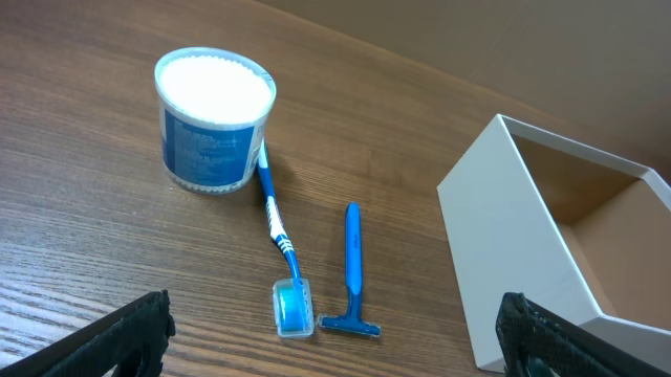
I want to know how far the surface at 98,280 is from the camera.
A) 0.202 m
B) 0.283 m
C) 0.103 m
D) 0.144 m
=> A) 0.202 m
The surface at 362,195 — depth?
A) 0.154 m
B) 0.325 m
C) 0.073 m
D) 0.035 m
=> B) 0.325 m
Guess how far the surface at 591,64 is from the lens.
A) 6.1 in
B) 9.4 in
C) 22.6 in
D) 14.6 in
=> C) 22.6 in
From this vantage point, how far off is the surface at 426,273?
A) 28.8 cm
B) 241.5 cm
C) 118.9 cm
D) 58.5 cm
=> A) 28.8 cm
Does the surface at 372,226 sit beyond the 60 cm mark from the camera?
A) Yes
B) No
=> B) No
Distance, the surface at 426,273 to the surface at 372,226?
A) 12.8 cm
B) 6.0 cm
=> B) 6.0 cm
